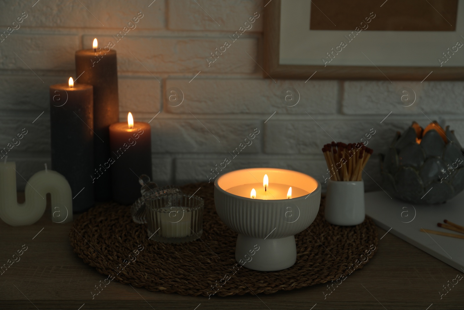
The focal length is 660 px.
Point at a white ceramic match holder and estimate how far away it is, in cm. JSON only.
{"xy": [345, 202], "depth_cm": 86.9}
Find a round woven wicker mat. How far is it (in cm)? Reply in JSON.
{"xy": [213, 252], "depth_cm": 80.2}
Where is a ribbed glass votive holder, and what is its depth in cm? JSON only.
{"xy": [174, 218], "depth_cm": 82.4}
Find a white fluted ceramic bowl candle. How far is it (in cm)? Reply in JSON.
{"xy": [266, 214], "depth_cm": 73.4}
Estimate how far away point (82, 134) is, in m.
0.892
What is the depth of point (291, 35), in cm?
95.1
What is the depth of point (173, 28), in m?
0.958
